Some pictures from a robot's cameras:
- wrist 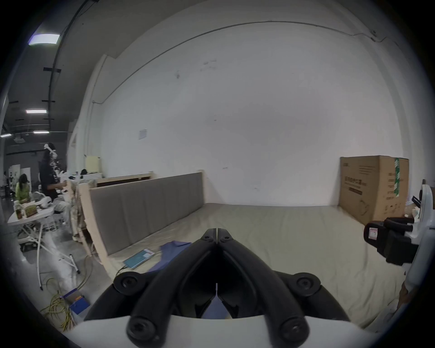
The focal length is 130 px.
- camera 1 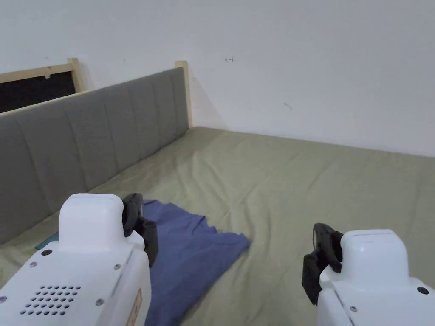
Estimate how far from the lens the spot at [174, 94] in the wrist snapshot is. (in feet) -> Seen from the camera, the spot at [174, 94] in the wrist snapshot lies at a depth of 5.1 ft.
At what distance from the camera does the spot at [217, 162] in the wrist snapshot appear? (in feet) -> Relative to the camera, the spot at [217, 162] in the wrist snapshot sits at a depth of 4.6 ft.
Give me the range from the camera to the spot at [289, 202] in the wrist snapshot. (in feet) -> Looking through the camera, the spot at [289, 202] in the wrist snapshot is about 3.8 ft away.
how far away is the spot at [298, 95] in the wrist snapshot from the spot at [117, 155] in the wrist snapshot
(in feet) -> A straight line from the spot at [117, 155] in the wrist snapshot to the spot at [298, 95] in the wrist snapshot would be 10.7 ft long.
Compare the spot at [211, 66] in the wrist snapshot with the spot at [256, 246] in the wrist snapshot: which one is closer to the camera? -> Depth-wise, of the spot at [211, 66] in the wrist snapshot and the spot at [256, 246] in the wrist snapshot, the nearer is the spot at [256, 246] in the wrist snapshot.
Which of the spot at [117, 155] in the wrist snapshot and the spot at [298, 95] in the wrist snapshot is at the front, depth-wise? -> When the spot at [117, 155] in the wrist snapshot and the spot at [298, 95] in the wrist snapshot are compared by distance to the camera, the closer is the spot at [298, 95] in the wrist snapshot.
